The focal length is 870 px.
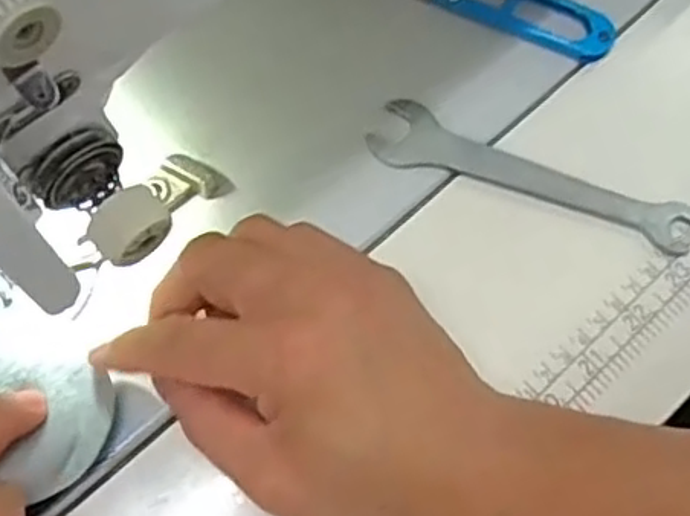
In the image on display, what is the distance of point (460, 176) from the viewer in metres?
0.357

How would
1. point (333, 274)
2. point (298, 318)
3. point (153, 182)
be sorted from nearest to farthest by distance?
point (298, 318) < point (333, 274) < point (153, 182)

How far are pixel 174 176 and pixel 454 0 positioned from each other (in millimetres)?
145

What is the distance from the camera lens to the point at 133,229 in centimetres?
20.8

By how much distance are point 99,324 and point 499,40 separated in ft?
0.666

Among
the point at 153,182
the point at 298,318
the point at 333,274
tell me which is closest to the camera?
the point at 298,318

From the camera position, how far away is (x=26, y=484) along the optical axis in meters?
0.294

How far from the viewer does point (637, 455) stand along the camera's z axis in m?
0.280

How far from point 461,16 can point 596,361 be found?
6.09 inches

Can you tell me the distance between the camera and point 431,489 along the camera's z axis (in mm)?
265

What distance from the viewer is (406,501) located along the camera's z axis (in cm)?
26.5

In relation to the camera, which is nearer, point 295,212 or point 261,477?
point 261,477

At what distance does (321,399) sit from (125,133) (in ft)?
0.506

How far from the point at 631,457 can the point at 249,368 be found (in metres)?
0.123

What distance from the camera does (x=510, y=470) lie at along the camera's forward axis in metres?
0.266

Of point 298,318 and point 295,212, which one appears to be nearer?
point 298,318

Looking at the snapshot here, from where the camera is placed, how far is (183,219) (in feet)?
1.127

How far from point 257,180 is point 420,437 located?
5.36 inches

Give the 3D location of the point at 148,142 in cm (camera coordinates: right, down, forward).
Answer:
(-8.0, -4.7, 34.6)

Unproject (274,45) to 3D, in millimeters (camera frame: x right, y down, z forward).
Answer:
(-31, -93, 373)

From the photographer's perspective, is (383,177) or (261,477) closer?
(261,477)

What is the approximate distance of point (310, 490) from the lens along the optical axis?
0.267m

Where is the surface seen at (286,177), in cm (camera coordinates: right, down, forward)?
(-2.4, -3.3, 35.4)
